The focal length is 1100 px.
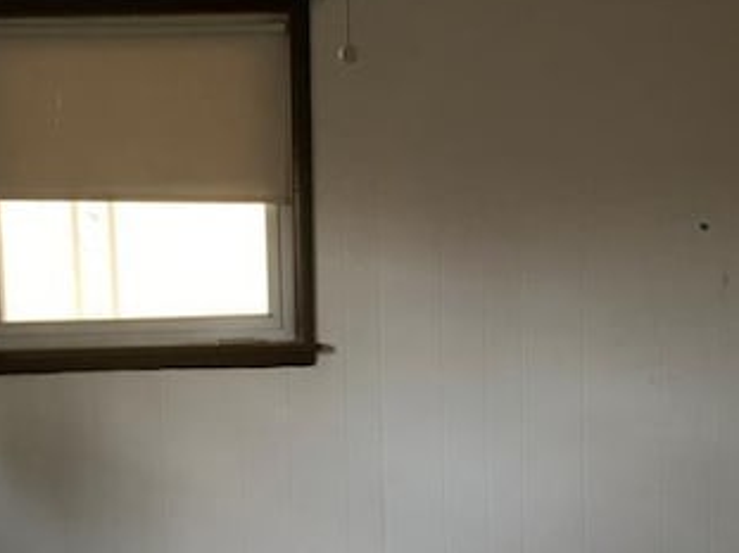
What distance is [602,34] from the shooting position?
10.1ft

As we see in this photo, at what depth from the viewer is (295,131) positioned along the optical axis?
116 inches

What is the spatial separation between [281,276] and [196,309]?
0.83ft

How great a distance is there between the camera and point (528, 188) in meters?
3.04

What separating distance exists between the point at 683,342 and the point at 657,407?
0.19m

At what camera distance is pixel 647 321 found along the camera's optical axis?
308 cm

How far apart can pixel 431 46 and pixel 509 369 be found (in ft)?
2.93

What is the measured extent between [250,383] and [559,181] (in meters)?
1.00

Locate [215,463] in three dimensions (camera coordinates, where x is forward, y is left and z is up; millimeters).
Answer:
(2959, 423, -513)

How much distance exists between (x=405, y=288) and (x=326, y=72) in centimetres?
61

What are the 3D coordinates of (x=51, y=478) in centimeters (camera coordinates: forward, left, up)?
(291, 87, -55)

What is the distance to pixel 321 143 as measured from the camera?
2971 mm

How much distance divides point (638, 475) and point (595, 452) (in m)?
0.14

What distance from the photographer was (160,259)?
298 centimetres

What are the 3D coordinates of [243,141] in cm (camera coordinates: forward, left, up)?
(296, 34, 36)

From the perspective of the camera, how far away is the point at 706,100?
10.2 ft

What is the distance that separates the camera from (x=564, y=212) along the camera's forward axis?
305 centimetres

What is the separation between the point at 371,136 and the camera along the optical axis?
2992 mm
